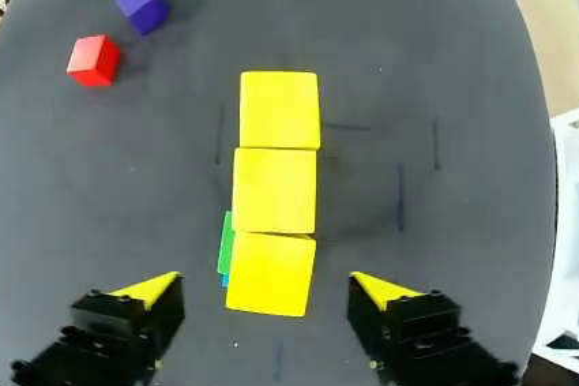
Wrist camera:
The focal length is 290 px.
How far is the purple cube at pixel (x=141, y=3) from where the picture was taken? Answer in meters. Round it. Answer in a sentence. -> The camera is separated from the purple cube at pixel (x=141, y=3) by 0.17 m.
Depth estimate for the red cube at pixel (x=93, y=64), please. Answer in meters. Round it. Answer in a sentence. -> From the look of it, the red cube at pixel (x=93, y=64) is 0.17 m from the camera.
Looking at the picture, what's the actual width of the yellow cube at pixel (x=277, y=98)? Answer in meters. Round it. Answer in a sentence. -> To fit around the yellow cube at pixel (x=277, y=98), the fingers should spread 0.03 m.
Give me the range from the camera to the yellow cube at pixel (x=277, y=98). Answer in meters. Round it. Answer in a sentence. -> The yellow cube at pixel (x=277, y=98) has a depth from the camera of 0.11 m.
